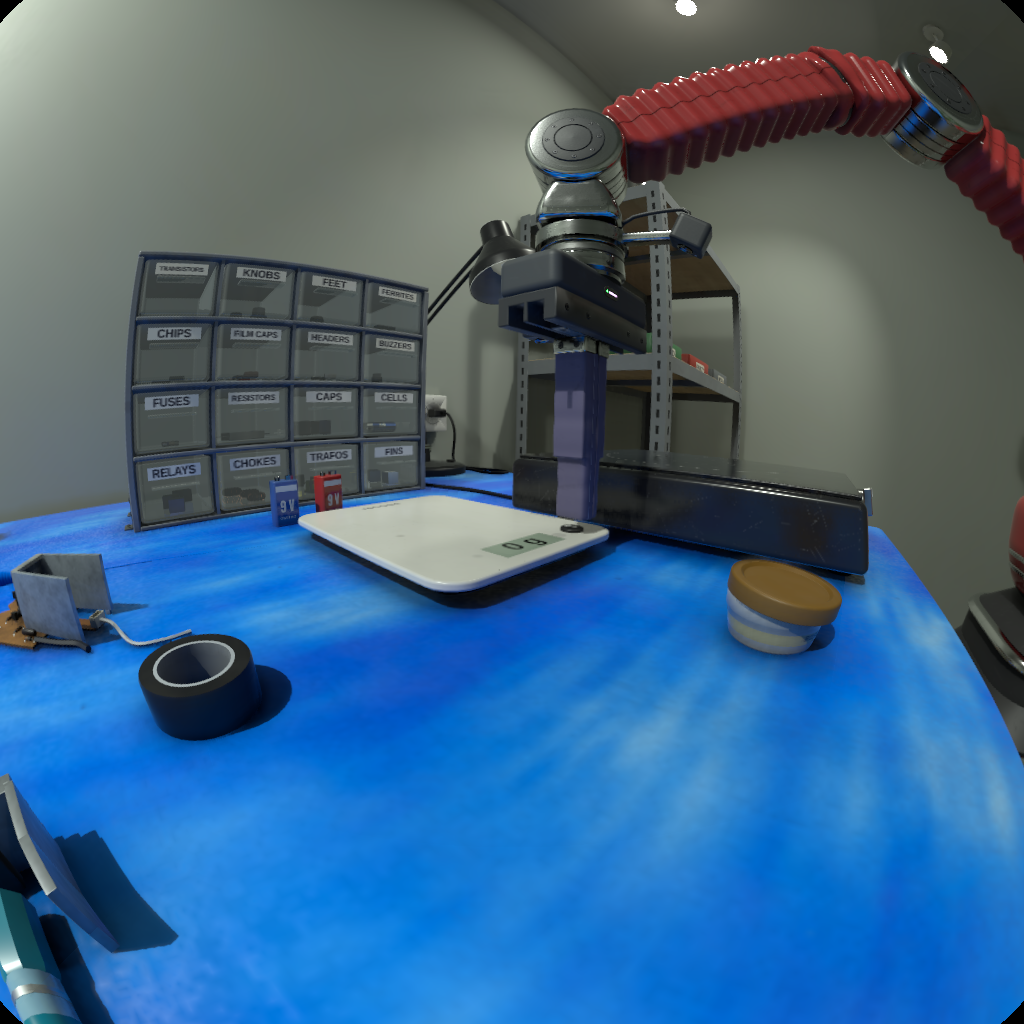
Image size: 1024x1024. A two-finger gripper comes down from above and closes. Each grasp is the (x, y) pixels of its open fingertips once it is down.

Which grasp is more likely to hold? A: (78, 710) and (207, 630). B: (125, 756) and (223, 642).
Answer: B

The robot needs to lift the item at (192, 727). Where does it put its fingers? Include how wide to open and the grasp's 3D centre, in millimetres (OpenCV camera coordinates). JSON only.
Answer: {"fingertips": [[125, 716], [283, 671]], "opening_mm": 68, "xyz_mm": [-111, 66, 117]}

